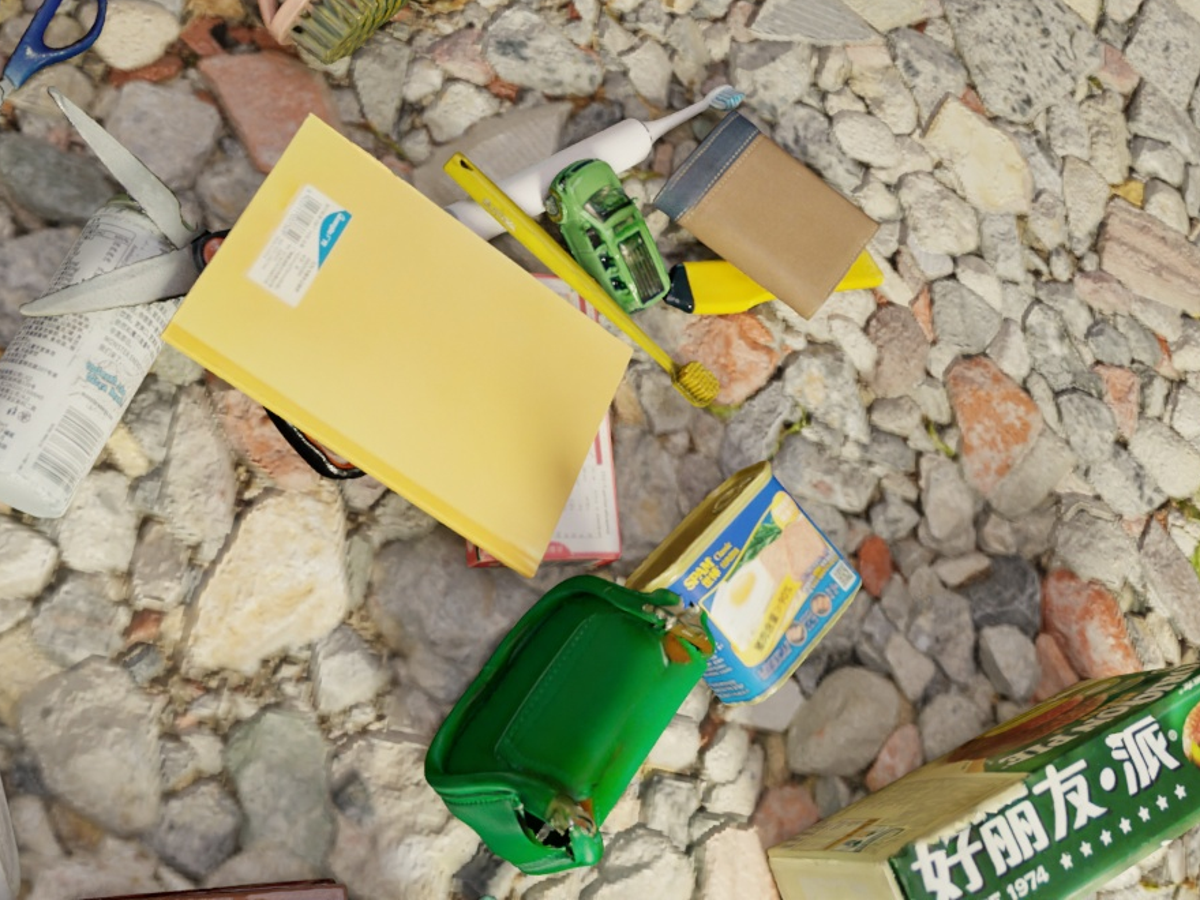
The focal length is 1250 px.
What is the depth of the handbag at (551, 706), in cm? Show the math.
Edge pixels: (670, 590), (516, 869)
Physical size ≈ 14.4 cm
Apparent size = √((670 - 516)² + (869 - 590)²) = 319 px
Depth = focal length × physical size / apparent size = 1250 × 14.4 / 319 = 56.4 cm
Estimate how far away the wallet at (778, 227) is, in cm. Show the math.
Edge pixels: (690, 154), (847, 275)
Physical size ≈ 11.5 cm
Apparent size = √((847 - 690)² + (275 - 154)²) = 198 px
Depth = focal length × physical size / apparent size = 1250 × 11.5 / 198 = 72.6 cm
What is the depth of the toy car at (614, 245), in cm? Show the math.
Edge pixels: (565, 168), (651, 305)
Physical size ≈ 8.9 cm
Apparent size = √((651 - 565)² + (305 - 168)²) = 162 px
Depth = focal length × physical size / apparent size = 1250 × 8.9 / 162 = 68.7 cm
